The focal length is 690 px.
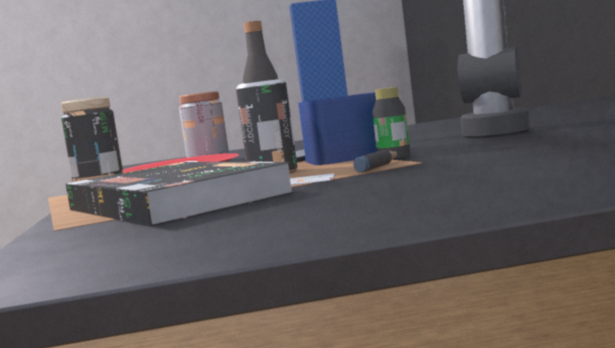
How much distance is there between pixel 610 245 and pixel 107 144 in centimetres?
65.0

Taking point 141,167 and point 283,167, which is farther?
point 141,167

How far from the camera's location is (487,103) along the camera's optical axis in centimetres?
103.5

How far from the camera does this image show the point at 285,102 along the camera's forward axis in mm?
881

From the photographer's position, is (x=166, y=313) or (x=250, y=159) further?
(x=250, y=159)

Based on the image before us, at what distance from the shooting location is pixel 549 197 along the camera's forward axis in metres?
0.521

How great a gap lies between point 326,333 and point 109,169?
1.578 meters

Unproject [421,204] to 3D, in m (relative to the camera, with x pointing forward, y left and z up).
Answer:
(0.561, -0.093, -0.025)

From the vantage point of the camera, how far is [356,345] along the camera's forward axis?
220.7 cm

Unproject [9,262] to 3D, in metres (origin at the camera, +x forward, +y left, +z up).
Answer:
(0.547, 0.237, -0.070)

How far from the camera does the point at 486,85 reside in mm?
1025

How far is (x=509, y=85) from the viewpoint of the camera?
1014 mm

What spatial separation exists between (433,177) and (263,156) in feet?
0.833

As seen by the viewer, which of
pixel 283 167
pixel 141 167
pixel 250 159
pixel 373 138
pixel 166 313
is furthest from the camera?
pixel 141 167

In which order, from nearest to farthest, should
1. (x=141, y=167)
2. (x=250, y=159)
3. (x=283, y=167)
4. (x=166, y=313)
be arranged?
(x=166, y=313), (x=283, y=167), (x=250, y=159), (x=141, y=167)

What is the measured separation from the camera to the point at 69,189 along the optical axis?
2.635 feet

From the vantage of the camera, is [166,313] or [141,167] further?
[141,167]

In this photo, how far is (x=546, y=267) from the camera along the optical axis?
277.7cm

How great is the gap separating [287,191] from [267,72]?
474 millimetres

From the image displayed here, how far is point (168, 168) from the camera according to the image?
0.834m

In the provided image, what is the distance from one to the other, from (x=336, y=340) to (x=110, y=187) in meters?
1.691

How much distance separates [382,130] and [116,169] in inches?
14.12

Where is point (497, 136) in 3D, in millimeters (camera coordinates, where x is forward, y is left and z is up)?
(1021, -280, 55)
